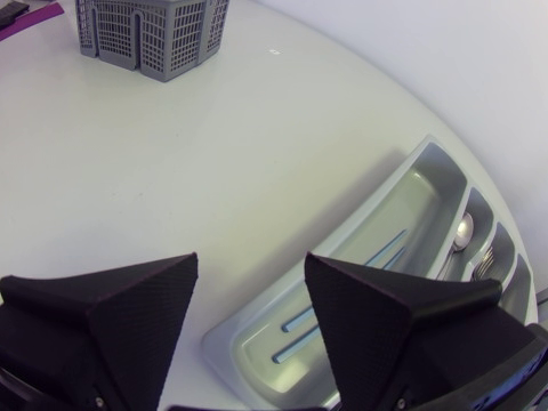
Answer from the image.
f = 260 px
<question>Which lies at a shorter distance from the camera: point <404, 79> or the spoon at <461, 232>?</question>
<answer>I'd say the spoon at <461, 232>.</answer>
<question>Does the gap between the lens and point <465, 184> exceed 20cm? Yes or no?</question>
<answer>Yes</answer>
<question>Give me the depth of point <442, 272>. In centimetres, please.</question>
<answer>Maybe 24.3cm.</answer>
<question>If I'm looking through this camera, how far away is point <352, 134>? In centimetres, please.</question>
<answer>Looks like 33.8cm.</answer>
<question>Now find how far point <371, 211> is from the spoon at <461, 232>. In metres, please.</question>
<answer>That's roughly 0.179m.</answer>
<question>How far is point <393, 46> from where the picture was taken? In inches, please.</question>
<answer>Maybe 19.8in.</answer>
